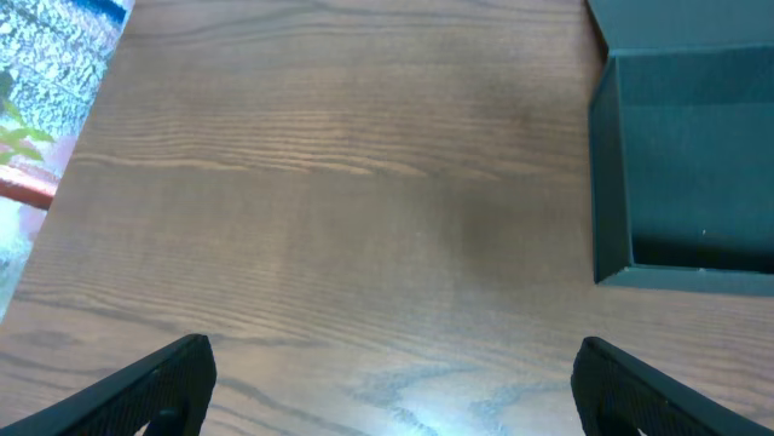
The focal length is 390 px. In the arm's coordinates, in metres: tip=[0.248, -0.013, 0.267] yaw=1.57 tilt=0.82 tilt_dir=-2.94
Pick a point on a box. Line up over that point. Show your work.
Box: at (681, 113)
Spot straight below the gripper: (452, 357)
Error right in the image: about 0.227 m
Error up in the image: about 0.222 m
Image right, in the arm's axes = (cos(yaw), sin(yaw)) = (cos(1.57), sin(1.57)) = (0.001, 1.000)
Image up, in the arm's axes = (-sin(yaw), cos(yaw)) = (-1.000, 0.001)
Move = error right * image right + error up * image up = 0.227 * (0.001, 1.000) + 0.222 * (-1.000, 0.001) = (-0.222, 0.227) m
New position = tip + move = (0.248, -0.013) + (-0.222, 0.227) = (0.026, 0.214) m
Length of the move = sqrt((-0.222)^2 + 0.227^2) = 0.318 m
Lined up before the move (within 0.02 m)? 0.318 >= 0.02, so no
